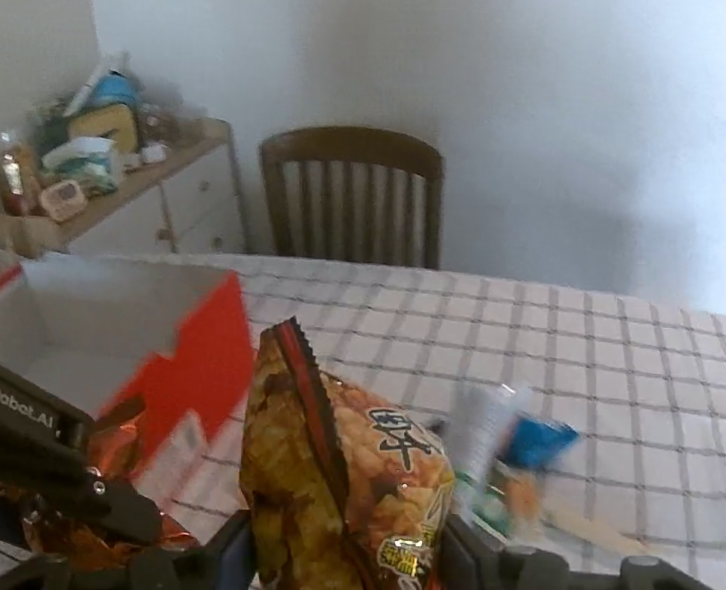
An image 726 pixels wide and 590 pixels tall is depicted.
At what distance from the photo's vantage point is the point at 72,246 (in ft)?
2.635

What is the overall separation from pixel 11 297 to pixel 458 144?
0.931 m

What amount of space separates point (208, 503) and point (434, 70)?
99.9 centimetres

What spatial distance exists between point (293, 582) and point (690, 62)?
1198 millimetres

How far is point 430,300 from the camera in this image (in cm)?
58.4

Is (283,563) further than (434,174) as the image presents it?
No

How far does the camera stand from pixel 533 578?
78 mm

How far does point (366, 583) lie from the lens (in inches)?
3.95

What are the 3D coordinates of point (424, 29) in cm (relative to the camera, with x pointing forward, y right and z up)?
(106.7, 12.5, 55.2)

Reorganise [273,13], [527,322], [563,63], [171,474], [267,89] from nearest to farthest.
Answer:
1. [171,474]
2. [527,322]
3. [563,63]
4. [273,13]
5. [267,89]

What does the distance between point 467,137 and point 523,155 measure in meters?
0.125

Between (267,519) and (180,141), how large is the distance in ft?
4.067

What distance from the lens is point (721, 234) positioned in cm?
108.0

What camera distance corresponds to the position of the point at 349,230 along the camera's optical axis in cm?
129.5

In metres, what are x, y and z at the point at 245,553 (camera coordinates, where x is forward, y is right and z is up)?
(0.108, -0.025, -0.054)

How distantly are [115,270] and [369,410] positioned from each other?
426 mm

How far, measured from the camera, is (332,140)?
1.203 m

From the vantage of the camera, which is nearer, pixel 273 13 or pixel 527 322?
pixel 527 322

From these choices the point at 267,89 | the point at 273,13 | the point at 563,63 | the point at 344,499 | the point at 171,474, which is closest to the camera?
the point at 344,499

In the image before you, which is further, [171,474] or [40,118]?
[40,118]

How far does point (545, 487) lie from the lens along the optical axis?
0.358m

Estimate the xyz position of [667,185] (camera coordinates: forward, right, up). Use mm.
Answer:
(1074, 649, 260)

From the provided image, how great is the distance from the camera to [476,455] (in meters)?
0.309
